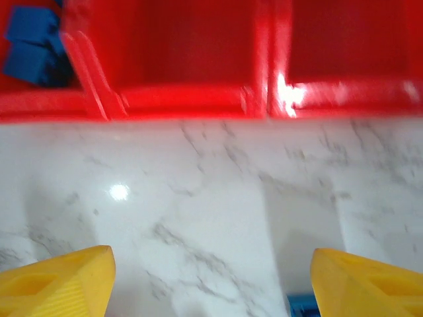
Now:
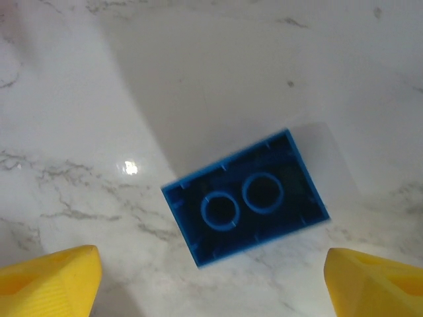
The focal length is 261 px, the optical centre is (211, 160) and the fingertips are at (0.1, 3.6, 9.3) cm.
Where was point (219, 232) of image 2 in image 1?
out of view
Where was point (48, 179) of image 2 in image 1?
[193, 259]
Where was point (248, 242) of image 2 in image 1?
out of view
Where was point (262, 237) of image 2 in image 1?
out of view
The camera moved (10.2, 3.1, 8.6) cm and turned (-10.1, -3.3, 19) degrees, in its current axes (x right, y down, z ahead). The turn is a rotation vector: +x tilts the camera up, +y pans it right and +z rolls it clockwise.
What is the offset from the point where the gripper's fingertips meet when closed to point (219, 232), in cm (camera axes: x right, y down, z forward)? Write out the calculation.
Same point in image 1: out of view, so can't triangulate
Depth: about 10.1 cm
Right of the camera = (x - centre x) * depth / focal length = (219 - 211) * 10.1 / 261 = 0.3 cm
Down from the camera = (y - centre y) * depth / focal length = (232 - 160) * 10.1 / 261 = 2.8 cm
From the fingertips = (right, down, depth) - fingertips = (0.3, 2.8, 10.1) - (0.1, 3.6, 9.3) = (0.2, -0.8, 0.8) cm
If I closed now, would that point be between the fingertips? maybe
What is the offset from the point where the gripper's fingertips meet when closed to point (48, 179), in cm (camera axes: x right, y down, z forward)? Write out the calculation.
Same point in image 1: (193, 259)
Lens distortion: small
Without the rotation = (193, 259) rotated by (10.1, 3.3, -19) degrees = (233, 208)
Parallax in x = 233 - 48 = 185 px
Pixels from centre = 233 - 211 = 22 px
Depth = (focal length * move right - pixels from centre * move ahead) / parallax = (261 * 10.2 - 22 * 8.6) / 185 = (2662.2 - 189.2) / 185 = 2473 / 185 = 13.4 cm
Right of the camera = (x - centre x) * depth / focal length = (48 - 211) * 13.4 / 261 = -8.4 cm
Down from the camera = (y - centre y) * depth / focal length = (179 - 160) * 13.4 / 261 = 1.0 cm
From the fingertips = (right, down, depth) - fingertips = (-8.4, 1.0, 13.4) - (0.1, 3.6, 9.3) = (-8.5, -2.6, 4.1) cm
If I closed now, would that point be between the fingertips? no
